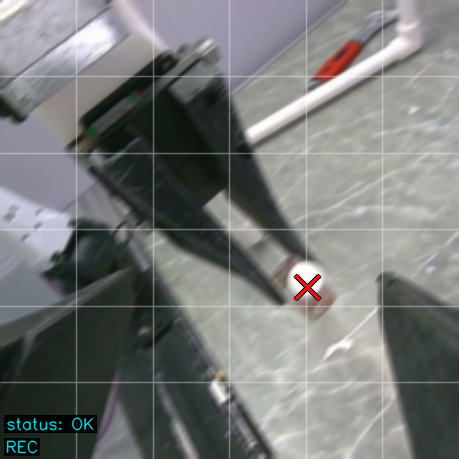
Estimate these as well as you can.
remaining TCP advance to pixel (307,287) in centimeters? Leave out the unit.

1.8

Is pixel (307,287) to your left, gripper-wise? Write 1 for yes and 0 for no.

0

